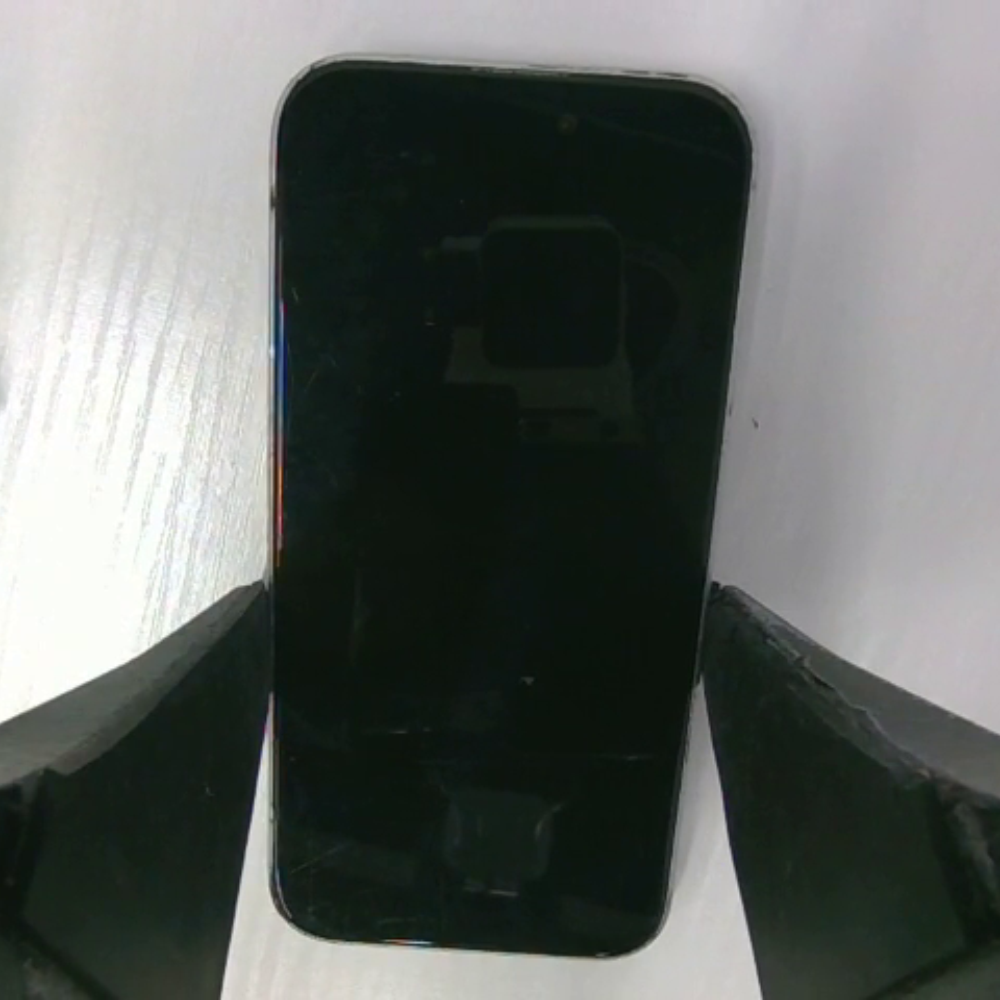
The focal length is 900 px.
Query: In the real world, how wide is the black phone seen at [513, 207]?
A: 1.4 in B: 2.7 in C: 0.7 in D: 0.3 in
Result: B
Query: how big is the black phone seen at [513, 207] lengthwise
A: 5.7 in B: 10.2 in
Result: A
